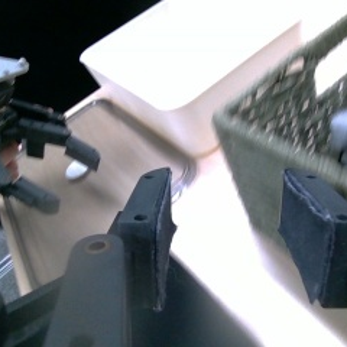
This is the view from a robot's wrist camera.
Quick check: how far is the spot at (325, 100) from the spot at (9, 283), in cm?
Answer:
About 134.6 cm
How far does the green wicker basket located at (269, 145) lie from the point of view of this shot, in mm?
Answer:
About 155 mm
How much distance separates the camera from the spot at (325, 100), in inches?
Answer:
About 9.3 in
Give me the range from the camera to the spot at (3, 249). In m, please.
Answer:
About 1.400 m
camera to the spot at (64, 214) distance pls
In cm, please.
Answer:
About 37.6 cm
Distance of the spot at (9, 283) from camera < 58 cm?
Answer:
Nope
